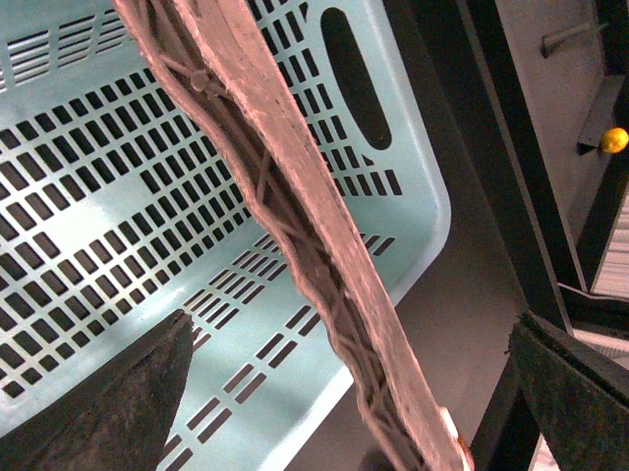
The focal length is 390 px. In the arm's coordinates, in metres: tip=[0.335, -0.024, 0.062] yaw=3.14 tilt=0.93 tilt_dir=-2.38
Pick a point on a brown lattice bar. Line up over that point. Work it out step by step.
Brown lattice bar: at (295, 216)
Spot straight below the gripper: (348, 323)
Error right in the image ≈ -0.024 m
Error up in the image ≈ 0.025 m
Image right, in the arm's axes = (cos(yaw), sin(yaw)) = (cos(3.14), sin(3.14)) = (-1.000, 0.002)
Image up, in the arm's axes = (-sin(yaw), cos(yaw)) = (-0.002, -1.000)
Move = error right × image right + error up × image up = -0.024 × (-1.000, 0.002) + 0.025 × (-0.002, -1.000) = (0.024, -0.025) m
Target = tip + move = (0.335, -0.024) + (0.024, -0.025) = (0.359, -0.049) m
Length of the move = √(0.024² + (-0.025)²) = 0.035 m
Lined up already (within 0.02 m)? 0.035 ≥ 0.02, so no
